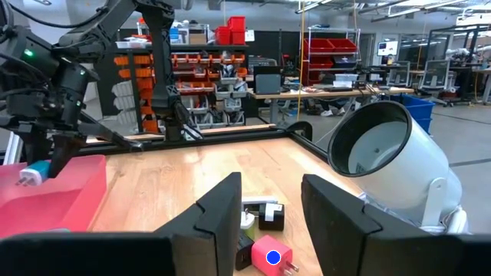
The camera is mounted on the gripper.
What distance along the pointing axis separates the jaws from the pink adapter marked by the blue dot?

about 12.0 centimeters

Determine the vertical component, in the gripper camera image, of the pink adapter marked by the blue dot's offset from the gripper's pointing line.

down by 16.8 centimeters

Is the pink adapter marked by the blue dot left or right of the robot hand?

right

